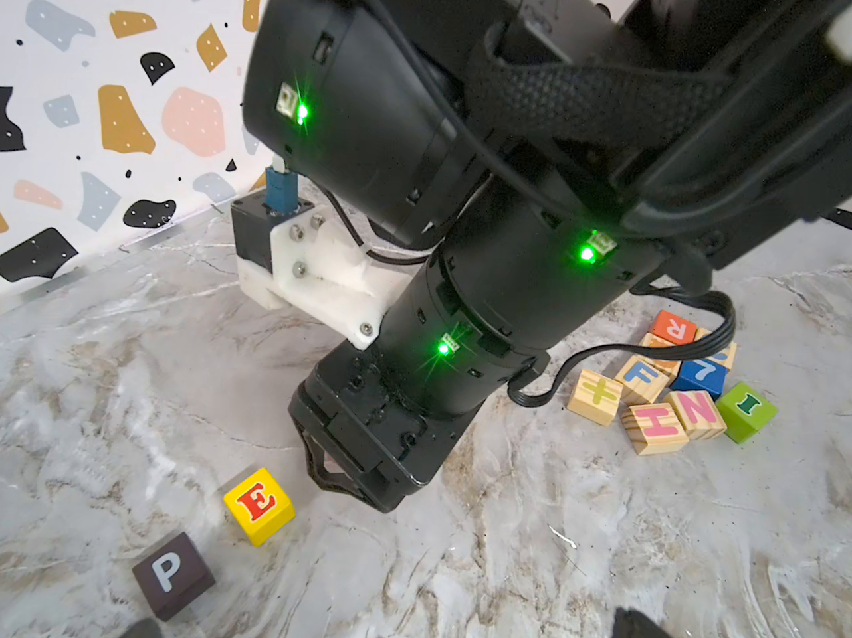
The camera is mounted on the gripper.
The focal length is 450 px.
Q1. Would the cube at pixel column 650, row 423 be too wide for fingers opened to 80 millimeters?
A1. no

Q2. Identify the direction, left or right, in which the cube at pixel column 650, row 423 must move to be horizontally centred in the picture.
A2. left

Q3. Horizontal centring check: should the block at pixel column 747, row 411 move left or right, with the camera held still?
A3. left

